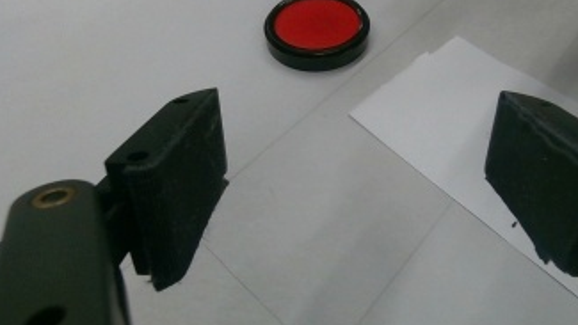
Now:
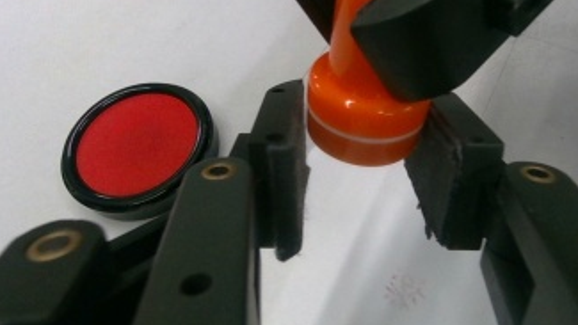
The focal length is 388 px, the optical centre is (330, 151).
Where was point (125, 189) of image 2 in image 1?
[309, 45]
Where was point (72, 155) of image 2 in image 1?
[272, 19]
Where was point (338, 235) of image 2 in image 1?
[450, 104]
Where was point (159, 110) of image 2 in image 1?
[332, 8]
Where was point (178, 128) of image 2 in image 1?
[346, 20]
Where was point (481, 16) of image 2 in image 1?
moved
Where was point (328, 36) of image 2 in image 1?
moved
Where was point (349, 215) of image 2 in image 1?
[459, 96]
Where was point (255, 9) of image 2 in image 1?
out of view
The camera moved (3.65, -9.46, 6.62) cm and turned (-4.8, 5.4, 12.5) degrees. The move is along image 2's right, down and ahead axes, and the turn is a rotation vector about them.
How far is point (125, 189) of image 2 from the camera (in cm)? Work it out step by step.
In image 1: (309, 45)
Lens distortion: small
With the camera's turn undone = (309, 45) rotated by (4.8, -5.4, -12.5) degrees = (244, 19)
Shift in y = 19 - 189 = -170 px
Pixels from centre = 19 - 151 = -132 px
Depth = (focal length × move down - pixels from centre × move ahead) / shift = (388 × (-9.46) - (-132) × 6.62) / (-170) = (-3670.48 - (-873.84)) / (-170) = -2796.64 / (-170) = 16.5 cm
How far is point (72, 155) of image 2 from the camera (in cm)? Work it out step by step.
In image 1: (272, 19)
Lens distortion: small
With the camera's turn undone = (272, 19) rotated by (4.8, -5.4, -12.5) degrees = (199, -1)
Shift in y = -1 - 155 = -156 px
Pixels from centre = -1 - 151 = -152 px
Depth = (focal length × move down - pixels from centre × move ahead) / shift = (388 × (-9.46) - (-152) × 6.62) / (-156) = (-3670.48 - (-1006.24)) / (-156) = -2664.24 / (-156) = 17.1 cm
